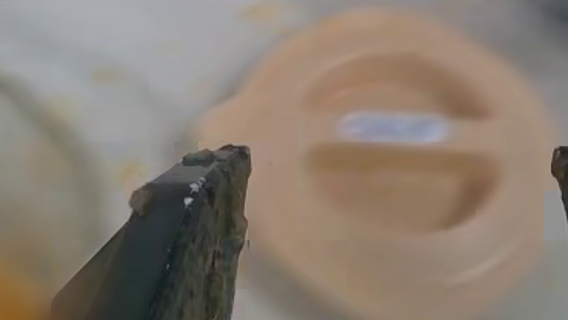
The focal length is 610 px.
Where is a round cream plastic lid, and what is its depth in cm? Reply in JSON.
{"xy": [399, 140], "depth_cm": 21.8}
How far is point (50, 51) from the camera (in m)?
0.248
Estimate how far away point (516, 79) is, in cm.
25.7
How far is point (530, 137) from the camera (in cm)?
23.7
